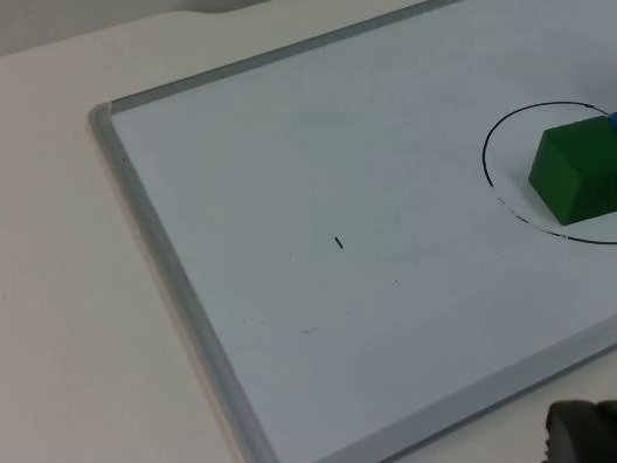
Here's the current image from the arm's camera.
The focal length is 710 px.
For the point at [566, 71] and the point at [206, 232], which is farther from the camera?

The point at [566, 71].

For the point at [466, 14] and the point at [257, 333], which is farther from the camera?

The point at [466, 14].

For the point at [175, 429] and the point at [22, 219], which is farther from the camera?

The point at [22, 219].

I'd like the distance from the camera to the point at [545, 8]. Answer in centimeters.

69.8 cm.

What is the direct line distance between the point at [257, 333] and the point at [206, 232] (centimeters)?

10.0 cm.

